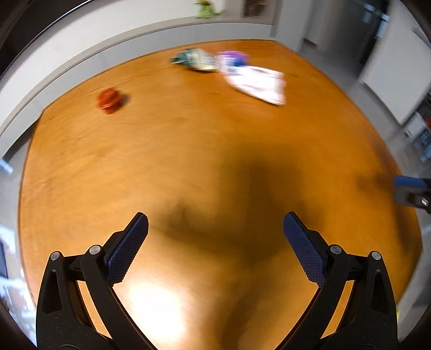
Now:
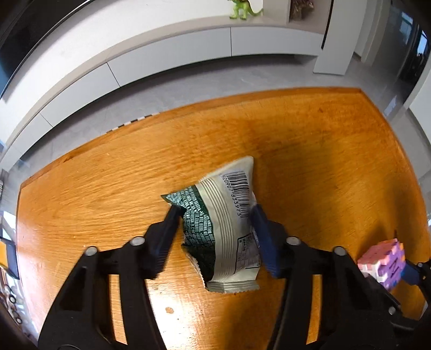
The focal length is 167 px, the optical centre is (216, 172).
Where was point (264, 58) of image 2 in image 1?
hidden
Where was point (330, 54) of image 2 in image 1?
[278, 39]
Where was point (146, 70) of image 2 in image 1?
[127, 59]
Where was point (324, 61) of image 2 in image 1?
hidden
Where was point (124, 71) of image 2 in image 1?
[110, 59]
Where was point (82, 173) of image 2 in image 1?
[115, 73]
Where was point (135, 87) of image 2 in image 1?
hidden
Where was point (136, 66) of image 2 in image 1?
[120, 55]
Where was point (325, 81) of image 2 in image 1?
hidden
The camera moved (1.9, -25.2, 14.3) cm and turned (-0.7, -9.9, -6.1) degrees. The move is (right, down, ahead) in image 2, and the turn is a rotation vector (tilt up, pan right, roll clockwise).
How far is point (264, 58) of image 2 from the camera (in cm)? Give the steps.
Match in image 1: hidden, so can't triangulate
Depth by eye: about 99.2 cm
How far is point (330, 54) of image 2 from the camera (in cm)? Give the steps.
Match in image 1: (278, 39)
Lens distortion: too large to triangulate
Depth by eye: about 71.7 cm
